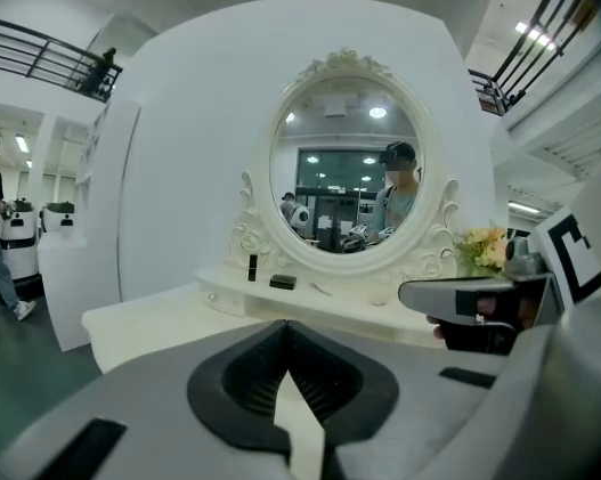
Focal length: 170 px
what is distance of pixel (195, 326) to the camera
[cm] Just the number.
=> 33.7
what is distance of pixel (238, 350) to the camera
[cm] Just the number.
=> 6.8
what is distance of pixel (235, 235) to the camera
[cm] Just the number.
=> 52.4
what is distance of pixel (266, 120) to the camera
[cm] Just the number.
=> 47.9
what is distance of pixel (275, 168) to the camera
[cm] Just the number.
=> 51.8
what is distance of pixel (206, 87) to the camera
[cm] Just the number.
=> 60.6
